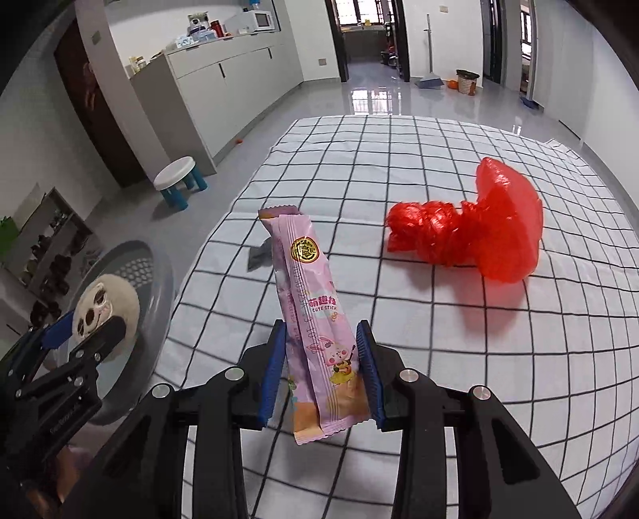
Ranking the point at 469,388 and the point at 207,115 by distance from the camera, which comes out farther? -> The point at 207,115
How far back from the lens is the point at 455,98? Use centimeters. -> 171.6 cm
Give me the depth of the point at 333,411. Use centimeters. -> 9.5 cm
Does the camera see the point at 369,256 at a greater distance than the point at 389,111? (Y/N) -> N
Quick one: depth of the point at 454,314? Use centimeters. -> 17.0 cm
